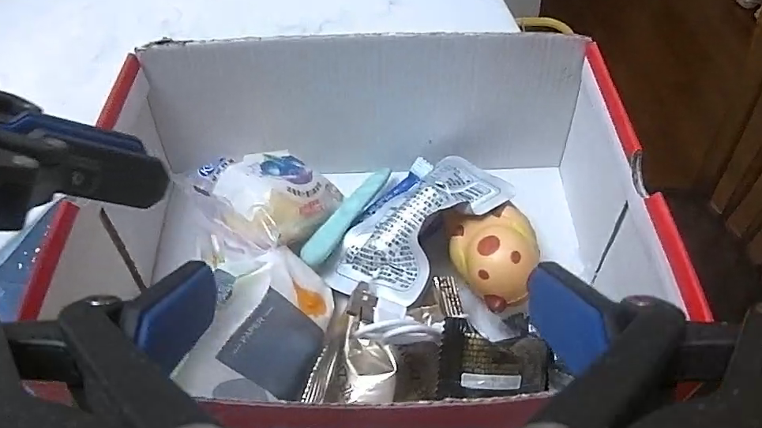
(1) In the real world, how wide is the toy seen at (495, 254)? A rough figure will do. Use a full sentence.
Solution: The true width of the toy seen at (495, 254) is 5 cm.
